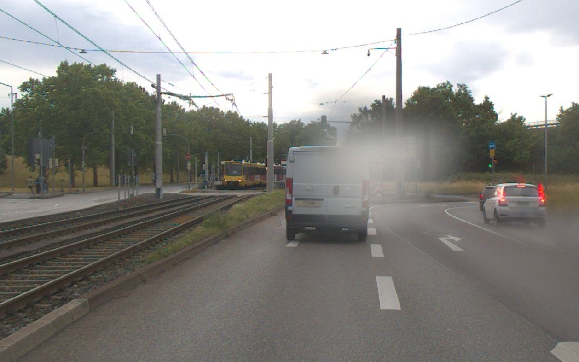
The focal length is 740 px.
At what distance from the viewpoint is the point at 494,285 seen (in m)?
10.9

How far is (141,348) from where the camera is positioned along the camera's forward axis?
674 centimetres

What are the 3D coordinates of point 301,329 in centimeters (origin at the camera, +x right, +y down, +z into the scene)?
(13, 143, 753)

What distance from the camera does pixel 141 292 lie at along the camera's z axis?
32.5ft

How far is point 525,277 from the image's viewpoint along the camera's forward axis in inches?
467

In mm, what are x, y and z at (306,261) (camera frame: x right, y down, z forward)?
(318, 1419, 13838)

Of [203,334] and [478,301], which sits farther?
[478,301]

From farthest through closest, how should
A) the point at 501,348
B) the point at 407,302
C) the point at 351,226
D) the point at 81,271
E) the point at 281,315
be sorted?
the point at 351,226
the point at 81,271
the point at 407,302
the point at 281,315
the point at 501,348

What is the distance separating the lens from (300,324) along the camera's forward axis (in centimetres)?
786

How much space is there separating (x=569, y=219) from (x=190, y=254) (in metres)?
17.8

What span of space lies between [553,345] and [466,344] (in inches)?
33.0

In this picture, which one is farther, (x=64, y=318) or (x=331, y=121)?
(x=331, y=121)

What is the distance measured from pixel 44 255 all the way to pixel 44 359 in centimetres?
908

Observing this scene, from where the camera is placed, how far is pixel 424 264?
13675 mm

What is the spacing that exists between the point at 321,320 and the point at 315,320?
8cm

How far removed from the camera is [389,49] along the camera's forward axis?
5406cm

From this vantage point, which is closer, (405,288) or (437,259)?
(405,288)

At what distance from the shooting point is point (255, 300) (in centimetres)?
930

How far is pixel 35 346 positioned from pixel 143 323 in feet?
4.95

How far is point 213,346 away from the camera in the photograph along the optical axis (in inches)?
276

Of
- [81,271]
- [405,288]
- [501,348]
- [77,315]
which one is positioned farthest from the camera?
[81,271]

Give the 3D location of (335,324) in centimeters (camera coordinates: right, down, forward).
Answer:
(49, 145, 786)

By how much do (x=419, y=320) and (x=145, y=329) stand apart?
292 centimetres
